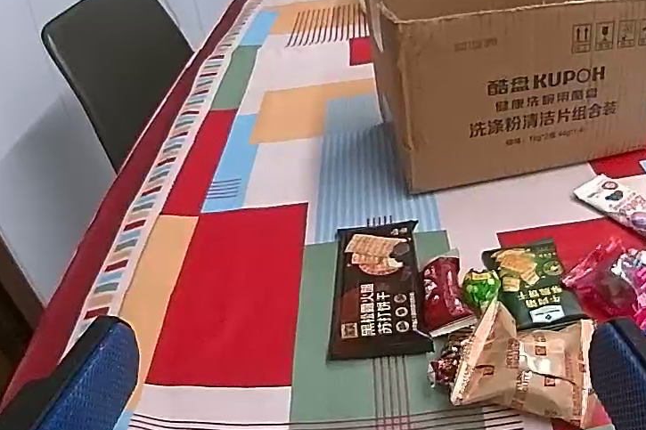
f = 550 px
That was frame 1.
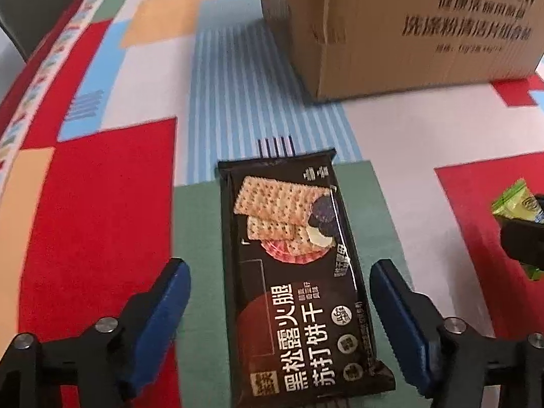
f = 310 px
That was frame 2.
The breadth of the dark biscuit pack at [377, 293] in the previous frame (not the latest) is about 6.0 cm.
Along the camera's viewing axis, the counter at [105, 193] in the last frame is 16.4 cm out.
